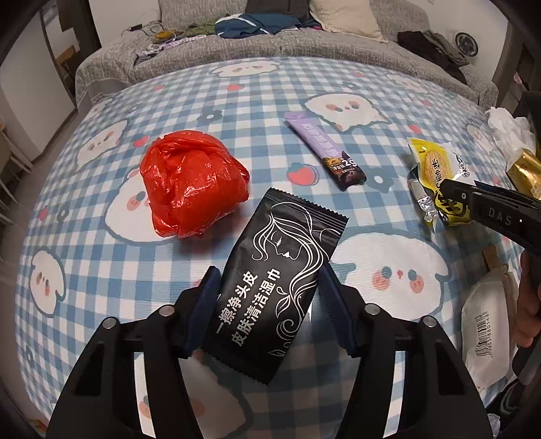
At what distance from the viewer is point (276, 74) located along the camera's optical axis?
264mm

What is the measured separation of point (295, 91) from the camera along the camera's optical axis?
0.234 meters

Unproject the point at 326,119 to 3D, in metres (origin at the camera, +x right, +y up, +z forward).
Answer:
(0.063, 0.113, 0.203)

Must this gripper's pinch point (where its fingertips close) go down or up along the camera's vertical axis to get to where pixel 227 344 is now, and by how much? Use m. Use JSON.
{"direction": "down", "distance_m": 0.037}

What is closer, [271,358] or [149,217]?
[271,358]

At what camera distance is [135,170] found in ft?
0.576

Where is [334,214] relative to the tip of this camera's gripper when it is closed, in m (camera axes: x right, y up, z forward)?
(0.047, 0.040, 0.012)

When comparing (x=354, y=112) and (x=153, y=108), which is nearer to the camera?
(x=354, y=112)

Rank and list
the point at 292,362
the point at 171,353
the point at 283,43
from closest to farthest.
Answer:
the point at 171,353, the point at 292,362, the point at 283,43

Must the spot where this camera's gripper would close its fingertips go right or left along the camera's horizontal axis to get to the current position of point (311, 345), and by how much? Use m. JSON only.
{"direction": "right", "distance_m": 0.025}

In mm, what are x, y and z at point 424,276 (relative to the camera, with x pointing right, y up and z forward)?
(118, -41, 120)

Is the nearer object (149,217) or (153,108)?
(149,217)

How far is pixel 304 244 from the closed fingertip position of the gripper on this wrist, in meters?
0.030

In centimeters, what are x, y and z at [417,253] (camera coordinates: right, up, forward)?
(11.4, -2.4, 12.9)

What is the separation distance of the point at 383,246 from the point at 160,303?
0.160 metres

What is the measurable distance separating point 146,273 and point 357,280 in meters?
0.145

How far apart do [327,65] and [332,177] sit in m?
0.288

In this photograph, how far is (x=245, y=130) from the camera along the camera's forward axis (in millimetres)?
193

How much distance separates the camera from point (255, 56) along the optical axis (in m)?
0.606

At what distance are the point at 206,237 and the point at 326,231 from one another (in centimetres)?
8.2

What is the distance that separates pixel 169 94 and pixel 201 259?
10.85 inches

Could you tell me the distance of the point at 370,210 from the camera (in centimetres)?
14.7

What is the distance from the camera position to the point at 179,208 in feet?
0.314

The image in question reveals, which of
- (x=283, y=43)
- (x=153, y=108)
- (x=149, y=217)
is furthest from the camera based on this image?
(x=283, y=43)

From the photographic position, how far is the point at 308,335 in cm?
10.9

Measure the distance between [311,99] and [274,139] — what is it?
97 millimetres

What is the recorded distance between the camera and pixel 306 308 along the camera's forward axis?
115 millimetres
